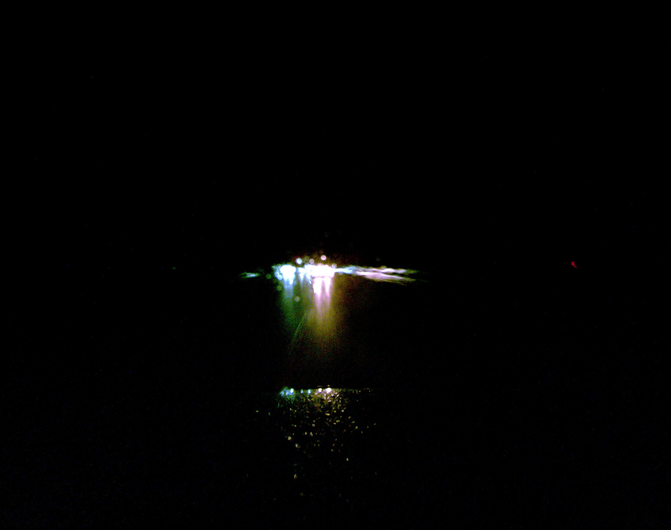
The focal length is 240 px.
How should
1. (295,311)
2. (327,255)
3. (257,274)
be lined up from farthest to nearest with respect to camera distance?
(327,255), (257,274), (295,311)

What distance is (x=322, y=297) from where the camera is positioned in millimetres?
12157

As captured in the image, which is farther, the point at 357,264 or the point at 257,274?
the point at 357,264

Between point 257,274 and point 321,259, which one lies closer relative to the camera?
point 257,274

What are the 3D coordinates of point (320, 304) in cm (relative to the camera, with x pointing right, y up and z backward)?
(-69, -159, -1016)

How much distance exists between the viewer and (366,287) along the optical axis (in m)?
15.9

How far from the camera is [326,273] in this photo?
33.4 meters

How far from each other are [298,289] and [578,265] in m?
75.9

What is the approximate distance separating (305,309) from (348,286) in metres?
8.44

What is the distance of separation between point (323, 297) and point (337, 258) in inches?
1984

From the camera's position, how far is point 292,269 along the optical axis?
5691cm

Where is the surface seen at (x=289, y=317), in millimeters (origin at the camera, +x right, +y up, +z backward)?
(-1587, -1660, -7833)

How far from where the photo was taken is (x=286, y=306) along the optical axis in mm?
10199

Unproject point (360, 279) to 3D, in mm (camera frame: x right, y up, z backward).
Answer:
(2233, -1144, -21967)

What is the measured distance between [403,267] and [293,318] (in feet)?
63.3

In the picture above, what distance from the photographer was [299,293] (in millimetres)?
14281

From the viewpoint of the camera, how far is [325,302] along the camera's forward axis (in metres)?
10.6

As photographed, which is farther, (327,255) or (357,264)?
(327,255)

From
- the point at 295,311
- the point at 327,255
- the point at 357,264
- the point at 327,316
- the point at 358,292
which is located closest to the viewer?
the point at 327,316

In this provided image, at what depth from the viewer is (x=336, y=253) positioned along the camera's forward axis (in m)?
70.8

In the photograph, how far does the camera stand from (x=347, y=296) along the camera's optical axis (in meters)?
12.2

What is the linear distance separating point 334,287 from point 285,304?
6784 mm

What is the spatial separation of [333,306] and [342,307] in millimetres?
383
